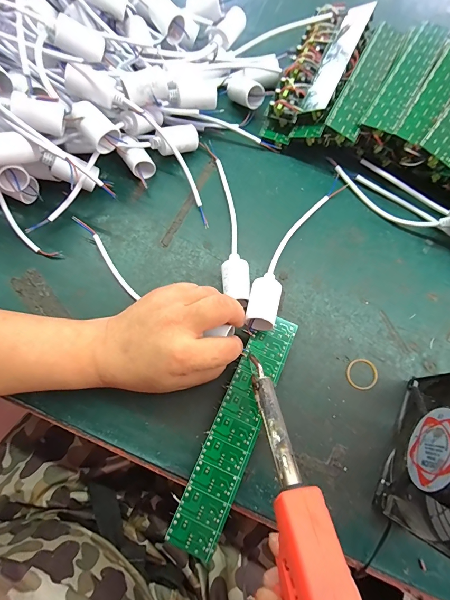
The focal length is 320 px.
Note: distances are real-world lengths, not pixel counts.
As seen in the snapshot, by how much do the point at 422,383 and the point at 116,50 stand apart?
0.488 m

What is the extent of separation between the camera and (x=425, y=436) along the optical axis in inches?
9.66

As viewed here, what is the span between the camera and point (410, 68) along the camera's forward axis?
37.4 cm

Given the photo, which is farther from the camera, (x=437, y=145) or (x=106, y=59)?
(x=106, y=59)

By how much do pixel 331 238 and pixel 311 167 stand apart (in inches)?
3.90

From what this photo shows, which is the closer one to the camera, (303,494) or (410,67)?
(303,494)

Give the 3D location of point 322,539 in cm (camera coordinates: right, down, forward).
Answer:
(5.3, 13.1, 17.3)

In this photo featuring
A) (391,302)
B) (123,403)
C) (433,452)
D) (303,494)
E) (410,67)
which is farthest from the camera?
(410,67)

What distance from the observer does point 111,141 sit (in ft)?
1.044

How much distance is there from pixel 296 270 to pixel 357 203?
116 mm

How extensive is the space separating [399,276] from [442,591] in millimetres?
274

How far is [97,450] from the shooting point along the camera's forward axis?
407 millimetres

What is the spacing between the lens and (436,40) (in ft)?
1.272

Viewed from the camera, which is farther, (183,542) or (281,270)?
(281,270)

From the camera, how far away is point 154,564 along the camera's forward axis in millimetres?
329

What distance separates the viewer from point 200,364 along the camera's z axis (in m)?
0.245

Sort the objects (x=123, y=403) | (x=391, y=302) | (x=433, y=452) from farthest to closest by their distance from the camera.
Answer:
(x=391, y=302), (x=123, y=403), (x=433, y=452)

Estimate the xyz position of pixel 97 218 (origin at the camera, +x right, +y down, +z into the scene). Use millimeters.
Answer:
(-143, -92, 357)

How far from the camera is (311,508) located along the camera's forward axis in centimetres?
18.4

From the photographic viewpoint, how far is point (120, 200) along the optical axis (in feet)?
1.187

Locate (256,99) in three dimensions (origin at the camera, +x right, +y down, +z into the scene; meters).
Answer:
(0.039, -0.249, 0.393)

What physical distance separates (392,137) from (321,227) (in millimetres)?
120

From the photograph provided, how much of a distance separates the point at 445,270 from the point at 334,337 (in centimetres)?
15.2
